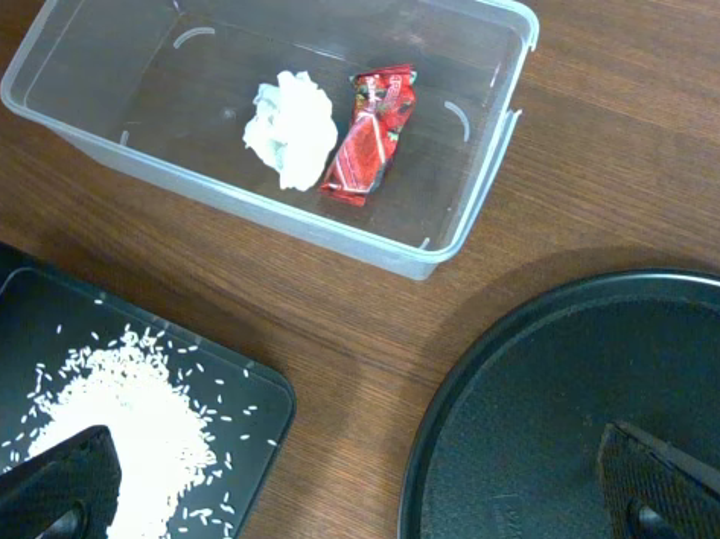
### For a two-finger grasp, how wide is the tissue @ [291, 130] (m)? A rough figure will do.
0.07

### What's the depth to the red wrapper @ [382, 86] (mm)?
389

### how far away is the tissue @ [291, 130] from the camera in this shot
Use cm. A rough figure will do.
37

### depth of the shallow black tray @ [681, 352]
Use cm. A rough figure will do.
35

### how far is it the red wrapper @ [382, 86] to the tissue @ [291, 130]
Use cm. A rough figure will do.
8

